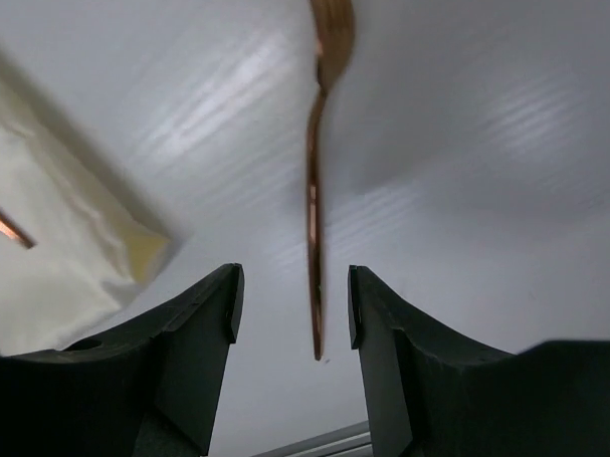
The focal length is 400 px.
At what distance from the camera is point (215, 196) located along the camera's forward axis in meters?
0.183

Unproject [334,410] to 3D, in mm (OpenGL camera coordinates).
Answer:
(19, -119, -258)

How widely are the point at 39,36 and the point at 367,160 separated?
141 mm

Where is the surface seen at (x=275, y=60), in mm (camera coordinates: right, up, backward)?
(-11, 63, -148)

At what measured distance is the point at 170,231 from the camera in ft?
0.652

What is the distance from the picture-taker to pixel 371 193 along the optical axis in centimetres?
17.0

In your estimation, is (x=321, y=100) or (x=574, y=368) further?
(x=321, y=100)

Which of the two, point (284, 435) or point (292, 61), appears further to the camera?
point (284, 435)

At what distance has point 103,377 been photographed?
0.185ft

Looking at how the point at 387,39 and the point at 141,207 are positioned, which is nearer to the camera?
the point at 387,39

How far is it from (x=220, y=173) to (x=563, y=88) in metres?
0.138

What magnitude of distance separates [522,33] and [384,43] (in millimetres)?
46

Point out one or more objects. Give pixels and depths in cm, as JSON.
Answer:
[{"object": "handle", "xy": [316, 267], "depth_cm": 19.4}]

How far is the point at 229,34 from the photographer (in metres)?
0.145

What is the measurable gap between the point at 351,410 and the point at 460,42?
22.0 cm

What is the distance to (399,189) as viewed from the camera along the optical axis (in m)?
0.167

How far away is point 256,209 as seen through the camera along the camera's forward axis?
0.184 meters

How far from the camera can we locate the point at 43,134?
178 mm
